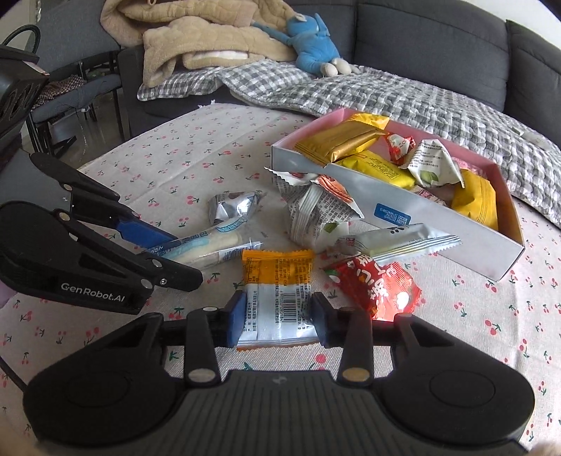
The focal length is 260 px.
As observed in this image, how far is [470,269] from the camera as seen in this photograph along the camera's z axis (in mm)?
186

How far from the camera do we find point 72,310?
0.159m

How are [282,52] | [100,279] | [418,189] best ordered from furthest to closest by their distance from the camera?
[282,52], [418,189], [100,279]

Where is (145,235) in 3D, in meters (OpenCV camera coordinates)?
(-0.097, -0.002, 0.175)

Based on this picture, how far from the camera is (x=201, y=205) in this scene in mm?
259

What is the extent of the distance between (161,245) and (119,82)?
1.082 metres

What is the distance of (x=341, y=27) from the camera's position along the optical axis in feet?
2.312

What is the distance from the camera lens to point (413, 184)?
0.815 ft

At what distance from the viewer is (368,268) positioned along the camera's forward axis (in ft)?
0.490

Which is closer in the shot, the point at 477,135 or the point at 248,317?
the point at 248,317

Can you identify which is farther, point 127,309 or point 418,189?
point 418,189

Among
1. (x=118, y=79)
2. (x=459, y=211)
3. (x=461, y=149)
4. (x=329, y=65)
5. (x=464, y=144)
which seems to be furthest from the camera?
(x=118, y=79)

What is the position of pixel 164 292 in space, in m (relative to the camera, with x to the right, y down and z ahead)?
(-0.085, 0.040, 0.179)

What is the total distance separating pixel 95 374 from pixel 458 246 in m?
0.243

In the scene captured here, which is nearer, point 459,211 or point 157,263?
point 157,263

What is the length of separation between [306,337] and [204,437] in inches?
4.07

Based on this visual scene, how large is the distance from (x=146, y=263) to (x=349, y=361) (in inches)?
4.62

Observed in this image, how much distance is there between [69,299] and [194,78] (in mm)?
710

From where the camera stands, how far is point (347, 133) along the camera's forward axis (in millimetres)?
231

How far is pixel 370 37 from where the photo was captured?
65.7 cm

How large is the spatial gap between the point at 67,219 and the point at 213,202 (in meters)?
0.149

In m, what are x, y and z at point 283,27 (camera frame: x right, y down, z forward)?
(0.020, -0.787, 0.736)

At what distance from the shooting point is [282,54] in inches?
27.78
